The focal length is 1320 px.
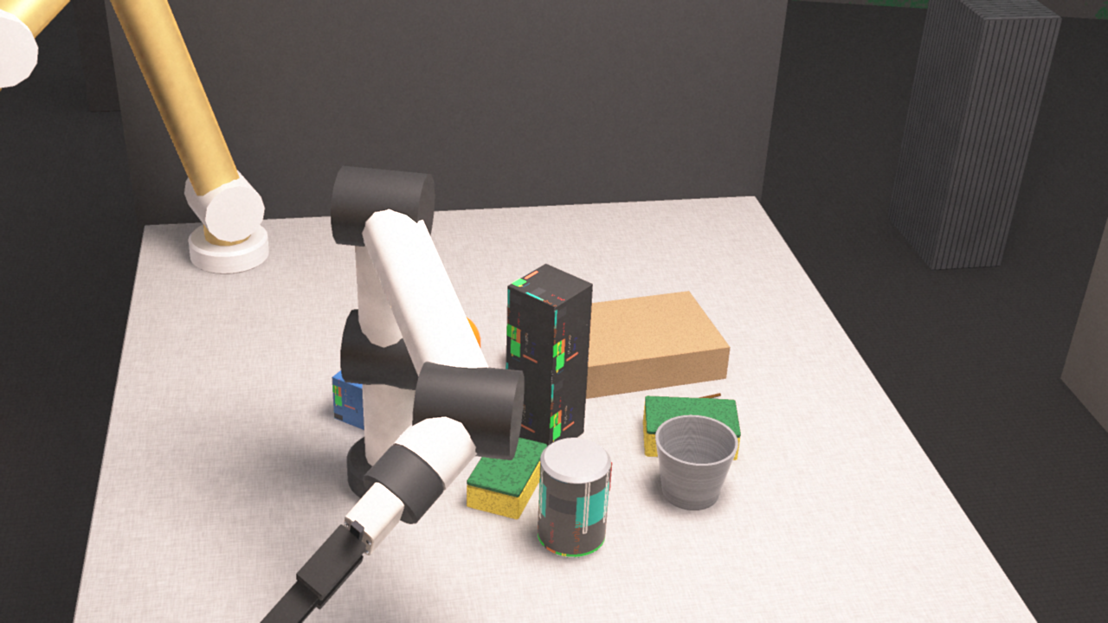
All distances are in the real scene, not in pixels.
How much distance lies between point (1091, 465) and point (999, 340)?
446 millimetres

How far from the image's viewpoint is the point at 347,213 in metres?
1.283

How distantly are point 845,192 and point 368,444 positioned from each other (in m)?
2.348

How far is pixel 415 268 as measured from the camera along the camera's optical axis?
123.4cm

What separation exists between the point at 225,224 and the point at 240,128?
176 mm

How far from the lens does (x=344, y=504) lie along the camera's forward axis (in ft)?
4.804

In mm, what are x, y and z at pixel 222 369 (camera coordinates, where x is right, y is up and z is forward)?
(-422, -74, 1675)

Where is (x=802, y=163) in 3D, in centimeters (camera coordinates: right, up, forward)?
(69.6, 41.5, 368.3)

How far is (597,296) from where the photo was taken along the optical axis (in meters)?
1.863

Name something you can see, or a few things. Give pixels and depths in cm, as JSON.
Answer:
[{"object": "cup", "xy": [696, 448], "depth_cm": 151.5}, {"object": "can", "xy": [573, 497], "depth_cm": 135.4}]

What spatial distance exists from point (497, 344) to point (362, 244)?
0.467 meters

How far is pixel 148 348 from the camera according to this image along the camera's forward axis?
171.0 cm

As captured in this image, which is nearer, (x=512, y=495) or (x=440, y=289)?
(x=440, y=289)

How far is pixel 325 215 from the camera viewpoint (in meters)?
2.033

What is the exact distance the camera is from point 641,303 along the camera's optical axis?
1.755 m

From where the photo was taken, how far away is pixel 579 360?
151.8cm

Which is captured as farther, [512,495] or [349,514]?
[512,495]
